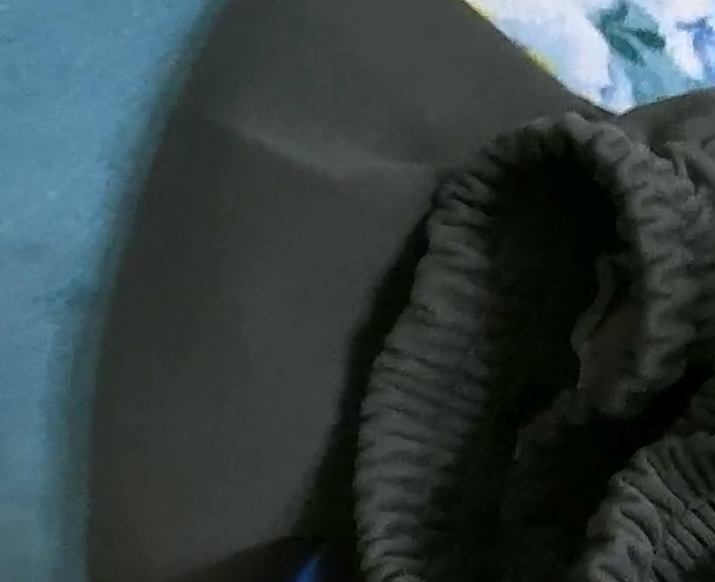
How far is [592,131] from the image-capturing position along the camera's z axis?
102 millimetres

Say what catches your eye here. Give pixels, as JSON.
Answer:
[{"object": "ribbed elastic waistband", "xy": [629, 433]}]

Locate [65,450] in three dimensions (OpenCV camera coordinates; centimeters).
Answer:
(-7.5, 3.6, 13.7)

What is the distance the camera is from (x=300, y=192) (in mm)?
122

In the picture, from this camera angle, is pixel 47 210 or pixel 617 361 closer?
pixel 617 361

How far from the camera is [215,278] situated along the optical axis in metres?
0.119

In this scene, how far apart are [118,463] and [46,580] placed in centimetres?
5.8

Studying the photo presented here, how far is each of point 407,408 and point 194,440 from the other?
4.4cm

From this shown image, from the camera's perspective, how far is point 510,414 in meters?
0.117

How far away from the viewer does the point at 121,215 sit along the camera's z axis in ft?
0.460

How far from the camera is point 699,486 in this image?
84 millimetres

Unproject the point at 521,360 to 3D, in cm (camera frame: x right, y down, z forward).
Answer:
(3.3, 1.4, 11.8)

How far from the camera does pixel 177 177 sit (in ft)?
0.391

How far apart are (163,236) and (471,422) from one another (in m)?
0.072

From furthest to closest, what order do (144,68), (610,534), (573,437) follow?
1. (144,68)
2. (573,437)
3. (610,534)

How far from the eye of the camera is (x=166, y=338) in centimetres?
11.8

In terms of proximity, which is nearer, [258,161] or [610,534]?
[610,534]

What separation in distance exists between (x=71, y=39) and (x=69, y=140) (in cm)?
2.6
